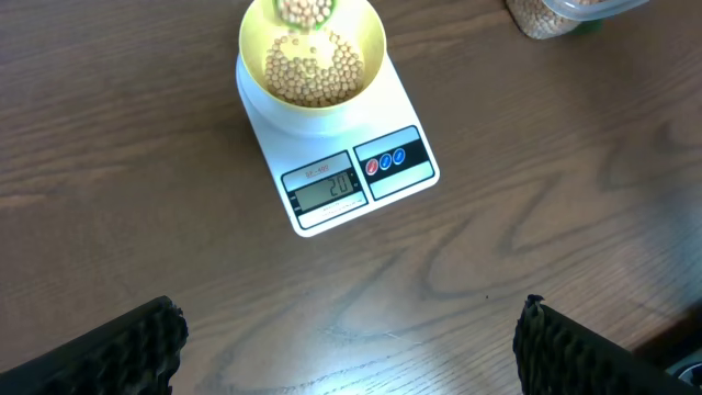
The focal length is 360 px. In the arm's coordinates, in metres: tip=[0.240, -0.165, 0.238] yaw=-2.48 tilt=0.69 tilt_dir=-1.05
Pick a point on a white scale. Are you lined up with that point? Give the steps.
White scale: pixel (347, 170)
Going straight down, the gripper lands at: (321, 290)
Offset right in the image ≈ 0.020 m
Offset up in the image ≈ 0.110 m
Image right, in the arm's axes = (cos(yaw), sin(yaw)) = (cos(-2.48), sin(-2.48)) = (-0.789, -0.614)
Image up, in the arm's axes = (-sin(yaw), cos(yaw)) = (0.614, -0.789)
Move = offset right * image right + offset up * image up = 0.020 * (-0.789, -0.614) + 0.110 * (0.614, -0.789) = (0.052, -0.099) m
Goal = tip + move = (0.240, -0.165) + (0.052, -0.099) = (0.292, -0.264) m
Length of the move = sqrt(0.052^2 + (-0.099)^2) = 0.112 m
Lined up (within 0.02 m)? 0.112 >= 0.02, so no
